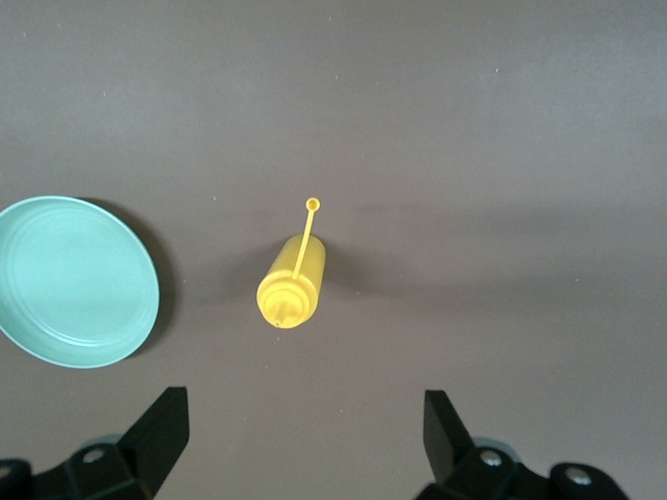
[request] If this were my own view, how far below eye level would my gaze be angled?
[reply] about 76 degrees
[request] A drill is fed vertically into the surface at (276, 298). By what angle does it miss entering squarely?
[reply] about 17 degrees
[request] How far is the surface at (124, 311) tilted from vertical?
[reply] about 88 degrees
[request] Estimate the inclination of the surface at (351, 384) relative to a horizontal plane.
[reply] about 0 degrees
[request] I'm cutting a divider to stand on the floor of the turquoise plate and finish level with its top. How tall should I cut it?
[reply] about 0.021 m
